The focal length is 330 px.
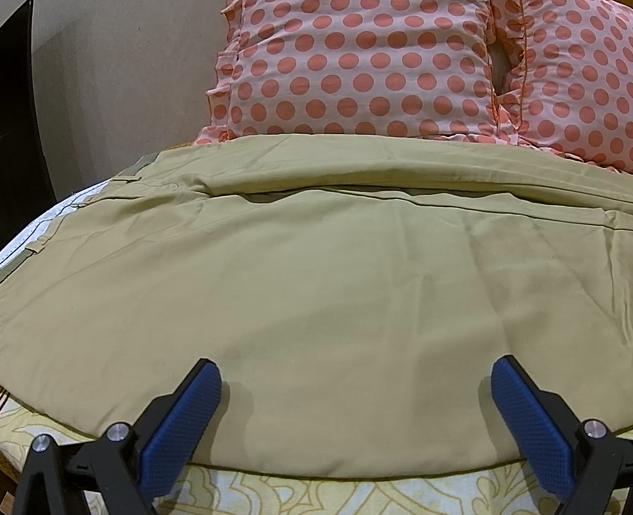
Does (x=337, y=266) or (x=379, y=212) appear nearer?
(x=337, y=266)

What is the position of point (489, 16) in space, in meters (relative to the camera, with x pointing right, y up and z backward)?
(0.264, 0.406, -0.368)

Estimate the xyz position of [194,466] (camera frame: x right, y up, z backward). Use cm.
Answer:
(-4.5, -7.1, -9.1)

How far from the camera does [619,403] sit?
0.253ft

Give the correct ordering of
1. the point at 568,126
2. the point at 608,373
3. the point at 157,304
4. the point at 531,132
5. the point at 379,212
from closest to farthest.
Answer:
1. the point at 608,373
2. the point at 157,304
3. the point at 379,212
4. the point at 568,126
5. the point at 531,132

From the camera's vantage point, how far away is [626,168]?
1.102ft

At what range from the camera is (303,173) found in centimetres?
26.0

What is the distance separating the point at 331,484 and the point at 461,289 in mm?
112

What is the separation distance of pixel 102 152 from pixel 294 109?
0.572 metres

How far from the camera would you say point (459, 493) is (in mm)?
74

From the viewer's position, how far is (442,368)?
11.3 centimetres

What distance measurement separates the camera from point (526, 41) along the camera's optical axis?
378 millimetres

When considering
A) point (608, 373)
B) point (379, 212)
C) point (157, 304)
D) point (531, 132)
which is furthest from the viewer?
point (531, 132)

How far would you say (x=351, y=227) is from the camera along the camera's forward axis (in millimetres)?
207

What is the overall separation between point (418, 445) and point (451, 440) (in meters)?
0.011

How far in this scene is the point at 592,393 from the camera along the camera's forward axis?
0.282 feet

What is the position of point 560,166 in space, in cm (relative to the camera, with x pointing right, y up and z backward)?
(25.5, 10.3, -26.4)

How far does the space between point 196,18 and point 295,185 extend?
0.544 m

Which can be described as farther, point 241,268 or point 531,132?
point 531,132

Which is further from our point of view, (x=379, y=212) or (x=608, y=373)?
(x=379, y=212)

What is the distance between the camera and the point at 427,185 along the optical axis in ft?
0.827

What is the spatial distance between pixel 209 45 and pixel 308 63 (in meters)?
0.277

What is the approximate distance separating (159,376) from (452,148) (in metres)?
0.361
